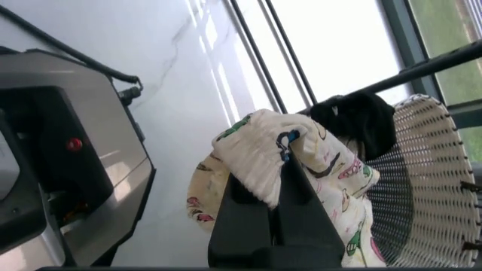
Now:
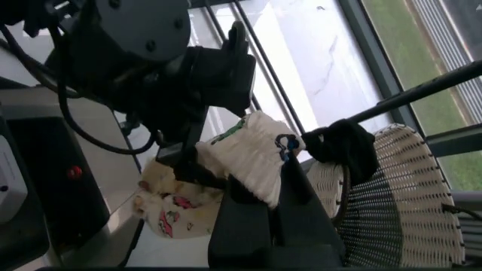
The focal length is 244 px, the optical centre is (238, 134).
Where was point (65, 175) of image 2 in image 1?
[65, 148]
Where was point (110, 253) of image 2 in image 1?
[115, 224]
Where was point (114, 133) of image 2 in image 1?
[114, 103]
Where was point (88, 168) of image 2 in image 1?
[88, 141]
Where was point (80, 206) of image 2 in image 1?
[83, 179]
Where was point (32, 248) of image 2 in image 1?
[29, 227]
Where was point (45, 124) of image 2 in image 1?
[39, 94]
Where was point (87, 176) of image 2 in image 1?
[88, 148]
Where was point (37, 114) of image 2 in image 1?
[29, 83]
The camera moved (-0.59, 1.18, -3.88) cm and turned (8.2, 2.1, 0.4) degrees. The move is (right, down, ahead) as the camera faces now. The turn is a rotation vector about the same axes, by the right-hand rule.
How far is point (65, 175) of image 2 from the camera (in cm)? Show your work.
Same point in image 1: (65, 148)
Lens distortion: small
With the camera's turn undone = (65, 148) rotated by (-8.2, -2.1, -0.4) degrees = (48, 186)
Shift in x = 48 - 65 = -17 px
Pixels from centre = 48 - 238 = -190 px
Depth = (focal length × move right - pixels from centre × move ahead) / shift = (244 × (-0.59) - (-190) × (-3.88)) / (-17) = (-143.96 - 737.2) / (-17) = -881.16 / (-17) = 51.8 cm
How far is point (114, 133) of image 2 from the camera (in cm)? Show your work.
Same point in image 1: (114, 103)
Lens distortion: small
With the camera's turn undone = (114, 103) rotated by (-8.2, -2.1, -0.4) degrees = (103, 139)
Shift in x = 103 - 114 = -11 px
Pixels from centre = 103 - 238 = -135 px
Depth = (focal length × move right - pixels from centre × move ahead) / shift = (244 × (-0.59) - (-135) × (-3.88)) / (-11) = (-143.96 - 523.8) / (-11) = -667.76 / (-11) = 60.7 cm
